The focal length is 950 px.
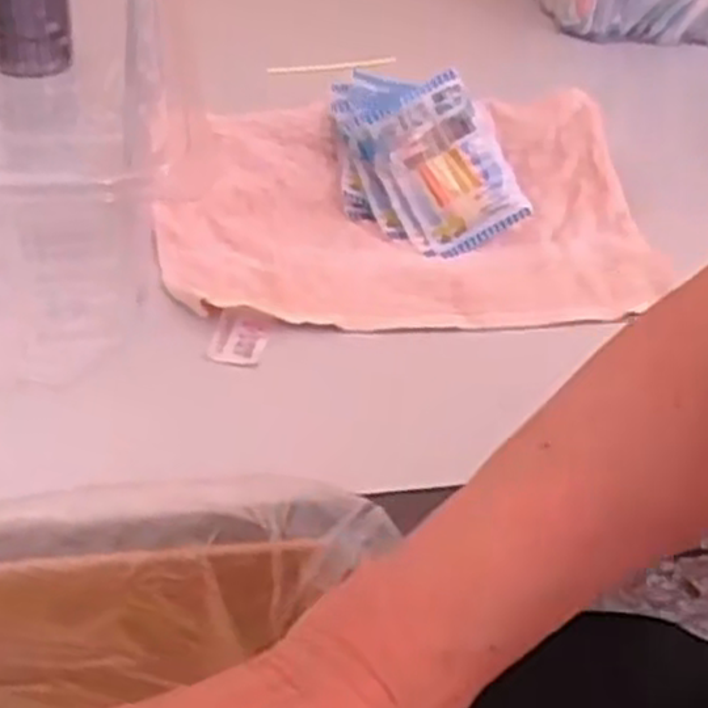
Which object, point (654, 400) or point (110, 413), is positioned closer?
point (654, 400)

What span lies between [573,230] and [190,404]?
0.911 ft

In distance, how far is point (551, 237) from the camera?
609 mm

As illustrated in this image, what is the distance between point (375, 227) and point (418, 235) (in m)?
0.030

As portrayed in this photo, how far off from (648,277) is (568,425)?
0.301 meters

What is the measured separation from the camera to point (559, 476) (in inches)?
12.02

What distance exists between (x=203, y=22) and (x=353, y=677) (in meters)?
1.300

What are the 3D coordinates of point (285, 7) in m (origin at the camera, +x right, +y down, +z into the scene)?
(-0.101, -0.509, 1.373)

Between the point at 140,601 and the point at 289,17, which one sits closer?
the point at 140,601

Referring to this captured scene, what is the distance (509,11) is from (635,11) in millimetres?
237

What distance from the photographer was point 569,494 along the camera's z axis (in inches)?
11.99

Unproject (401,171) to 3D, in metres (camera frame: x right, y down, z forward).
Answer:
(0.030, -0.115, 0.592)

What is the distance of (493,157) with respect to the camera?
59.6cm

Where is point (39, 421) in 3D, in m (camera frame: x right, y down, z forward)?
(-0.161, 0.034, 0.484)

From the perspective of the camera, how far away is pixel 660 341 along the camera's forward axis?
32.3 cm

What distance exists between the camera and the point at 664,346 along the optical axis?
0.321 meters

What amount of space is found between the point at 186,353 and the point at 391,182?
182mm

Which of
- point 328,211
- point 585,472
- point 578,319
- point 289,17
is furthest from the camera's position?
point 289,17

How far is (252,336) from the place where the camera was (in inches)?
20.05

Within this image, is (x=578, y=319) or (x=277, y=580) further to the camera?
(x=578, y=319)

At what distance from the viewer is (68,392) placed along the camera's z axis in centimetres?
48.7

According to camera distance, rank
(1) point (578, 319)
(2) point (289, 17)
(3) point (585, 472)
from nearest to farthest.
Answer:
(3) point (585, 472) → (1) point (578, 319) → (2) point (289, 17)

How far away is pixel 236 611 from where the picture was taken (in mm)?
390
